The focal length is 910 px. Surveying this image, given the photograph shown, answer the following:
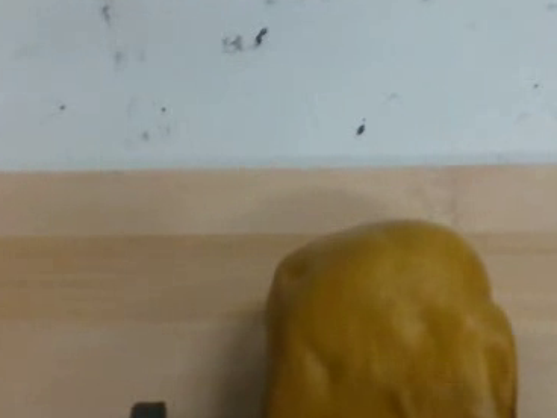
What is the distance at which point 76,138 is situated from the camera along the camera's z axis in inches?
10.97

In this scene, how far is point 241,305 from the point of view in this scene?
24.2 cm

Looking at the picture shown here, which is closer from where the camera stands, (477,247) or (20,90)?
(477,247)

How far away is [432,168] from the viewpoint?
0.257m

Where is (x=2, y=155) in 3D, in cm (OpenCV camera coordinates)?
(-8.4, -1.6, 27.7)

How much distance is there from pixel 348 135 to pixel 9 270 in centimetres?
10.7

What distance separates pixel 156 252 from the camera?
247 millimetres

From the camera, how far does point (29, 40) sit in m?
0.292

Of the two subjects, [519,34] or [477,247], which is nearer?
[477,247]

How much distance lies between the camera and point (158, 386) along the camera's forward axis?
234 millimetres

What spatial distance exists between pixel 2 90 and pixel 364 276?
14.6cm

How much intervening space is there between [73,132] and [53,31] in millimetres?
37

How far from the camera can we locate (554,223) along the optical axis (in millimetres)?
251

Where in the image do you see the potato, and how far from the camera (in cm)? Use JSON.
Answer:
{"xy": [395, 383], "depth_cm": 18.6}

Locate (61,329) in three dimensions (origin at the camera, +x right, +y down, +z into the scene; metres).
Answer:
(-0.058, 0.032, 0.239)

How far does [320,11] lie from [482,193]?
82mm

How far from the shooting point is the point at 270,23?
29.3cm

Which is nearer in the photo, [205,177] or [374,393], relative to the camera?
[374,393]
